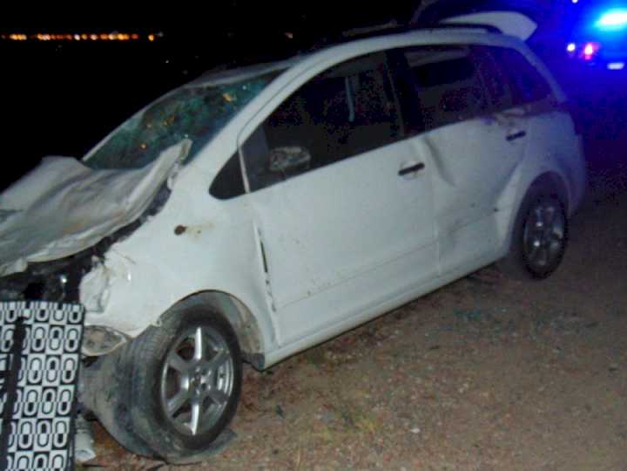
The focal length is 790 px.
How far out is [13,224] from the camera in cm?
385

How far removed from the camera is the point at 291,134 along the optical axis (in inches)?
160

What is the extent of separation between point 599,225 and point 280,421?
3.86m

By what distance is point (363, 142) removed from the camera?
4263 mm

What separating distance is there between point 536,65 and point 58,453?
13.0ft

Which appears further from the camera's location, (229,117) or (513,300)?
(513,300)

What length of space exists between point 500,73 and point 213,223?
246 cm

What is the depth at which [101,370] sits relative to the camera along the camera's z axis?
3.48 meters

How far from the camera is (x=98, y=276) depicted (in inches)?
130

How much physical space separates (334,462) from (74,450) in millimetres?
1147

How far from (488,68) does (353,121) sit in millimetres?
1260

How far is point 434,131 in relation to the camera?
15.1 feet

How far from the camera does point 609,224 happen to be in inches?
263

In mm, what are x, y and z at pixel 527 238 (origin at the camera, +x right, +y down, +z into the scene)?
(1440, 20, 5316)

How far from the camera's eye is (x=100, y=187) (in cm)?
384

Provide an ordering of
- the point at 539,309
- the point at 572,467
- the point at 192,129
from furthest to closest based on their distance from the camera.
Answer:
the point at 539,309 → the point at 192,129 → the point at 572,467

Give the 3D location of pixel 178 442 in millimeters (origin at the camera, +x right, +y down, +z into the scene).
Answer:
(-617, 941, 3564)

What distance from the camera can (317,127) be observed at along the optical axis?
163 inches

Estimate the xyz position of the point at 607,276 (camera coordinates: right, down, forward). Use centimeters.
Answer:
(207, 28, 557)

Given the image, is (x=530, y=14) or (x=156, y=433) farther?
(x=530, y=14)

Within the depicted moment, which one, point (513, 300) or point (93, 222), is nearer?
point (93, 222)

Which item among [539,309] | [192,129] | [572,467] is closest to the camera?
[572,467]

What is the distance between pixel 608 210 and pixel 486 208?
2.66m
